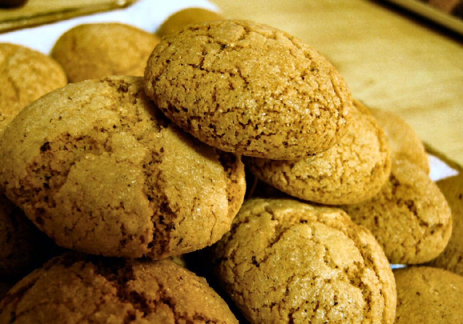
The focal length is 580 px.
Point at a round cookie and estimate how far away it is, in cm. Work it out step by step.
Location: (248, 90)
Endpoints: (148, 60), (347, 117)
Span in the image = sqrt((347 - 148)**2 + (117 - 60)**2) = 207 px
Real span ~ 5.3 cm
Distance from the camera = focal length * real span / span in the image = 580 * 5.3 / 207 = 14.9 cm
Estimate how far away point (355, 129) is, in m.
0.178
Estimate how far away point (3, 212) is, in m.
0.159
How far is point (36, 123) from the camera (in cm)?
14.8
